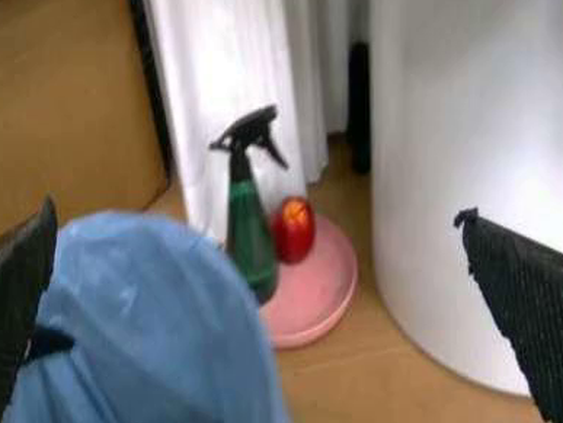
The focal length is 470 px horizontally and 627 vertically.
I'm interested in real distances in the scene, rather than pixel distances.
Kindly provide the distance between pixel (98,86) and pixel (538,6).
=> The distance from pixel (98,86) to pixel (538,6) is 59.6 centimeters.
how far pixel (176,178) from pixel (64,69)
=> A straight line from pixel (176,178) to pixel (64,69) would be 31.9 centimeters long.
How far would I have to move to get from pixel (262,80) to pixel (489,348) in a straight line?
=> Pixel (262,80) and pixel (489,348) are 38.0 centimeters apart.
